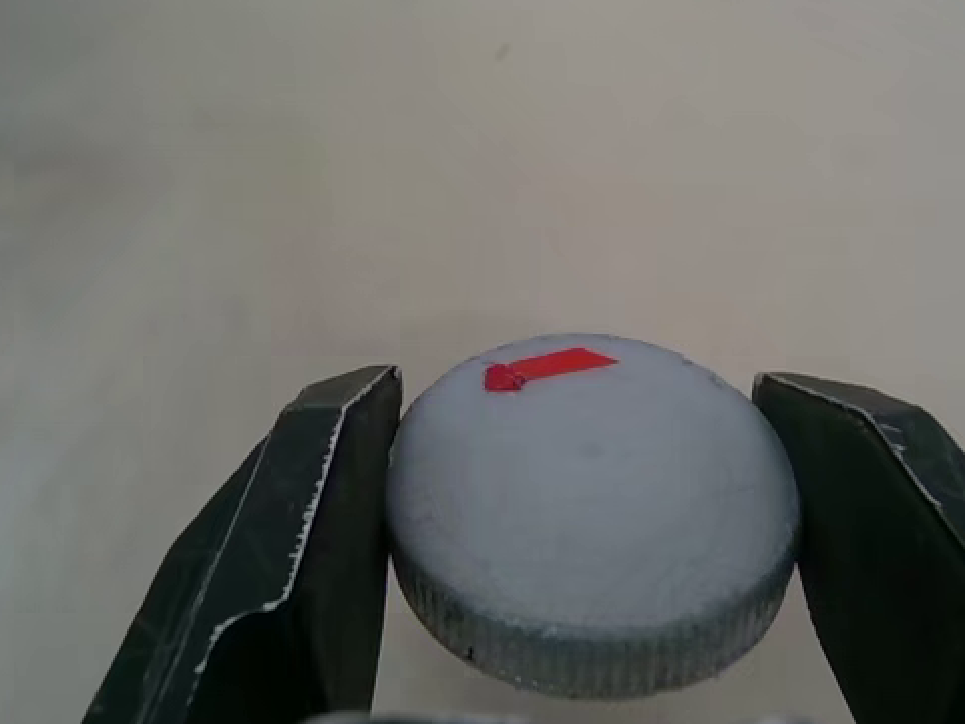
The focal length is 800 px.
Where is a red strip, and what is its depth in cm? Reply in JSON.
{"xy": [513, 375], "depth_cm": 9.3}
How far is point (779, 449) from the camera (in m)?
0.087
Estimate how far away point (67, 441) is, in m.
0.113
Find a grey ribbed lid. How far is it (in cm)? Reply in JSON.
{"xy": [594, 523], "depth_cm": 7.6}
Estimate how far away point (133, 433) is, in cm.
11.2
